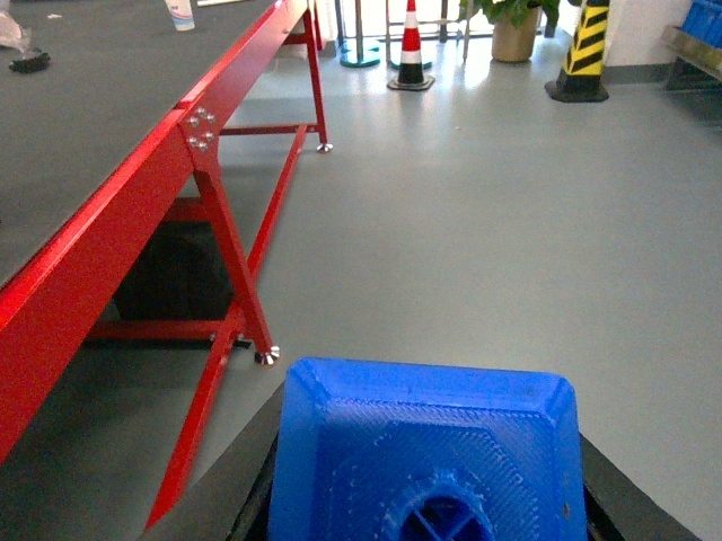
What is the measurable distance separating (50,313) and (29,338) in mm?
37

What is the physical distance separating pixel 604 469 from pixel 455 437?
28mm

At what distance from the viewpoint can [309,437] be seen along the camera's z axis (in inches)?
2.50

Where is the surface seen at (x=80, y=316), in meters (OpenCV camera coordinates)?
(-0.353, 0.042, 0.551)

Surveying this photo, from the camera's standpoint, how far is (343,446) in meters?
0.06

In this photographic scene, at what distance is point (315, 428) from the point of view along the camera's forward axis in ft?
0.21

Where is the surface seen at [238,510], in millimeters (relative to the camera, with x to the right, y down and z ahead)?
(-18, 31, 62)

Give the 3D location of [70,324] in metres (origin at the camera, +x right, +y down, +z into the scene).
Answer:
(-0.354, 0.050, 0.533)

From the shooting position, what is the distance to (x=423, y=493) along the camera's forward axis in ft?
0.20

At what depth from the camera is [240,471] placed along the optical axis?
2.67 inches

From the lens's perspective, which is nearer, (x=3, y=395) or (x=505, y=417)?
(x=505, y=417)

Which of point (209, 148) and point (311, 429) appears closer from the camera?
point (311, 429)

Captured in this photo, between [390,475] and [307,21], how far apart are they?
2.29m

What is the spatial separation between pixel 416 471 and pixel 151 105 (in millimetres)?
969

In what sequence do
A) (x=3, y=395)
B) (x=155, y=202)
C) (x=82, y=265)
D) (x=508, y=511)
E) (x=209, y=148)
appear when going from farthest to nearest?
1. (x=209, y=148)
2. (x=155, y=202)
3. (x=82, y=265)
4. (x=3, y=395)
5. (x=508, y=511)

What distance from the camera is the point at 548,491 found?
0.203 ft

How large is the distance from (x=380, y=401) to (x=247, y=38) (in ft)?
4.42

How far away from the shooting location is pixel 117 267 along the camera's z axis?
62.6 centimetres

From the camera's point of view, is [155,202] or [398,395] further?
[155,202]

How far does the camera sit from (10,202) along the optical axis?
60.3 cm

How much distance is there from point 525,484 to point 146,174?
0.77 metres

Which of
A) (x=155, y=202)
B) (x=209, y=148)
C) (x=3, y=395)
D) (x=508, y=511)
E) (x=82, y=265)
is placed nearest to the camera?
(x=508, y=511)

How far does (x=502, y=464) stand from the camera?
0.06m
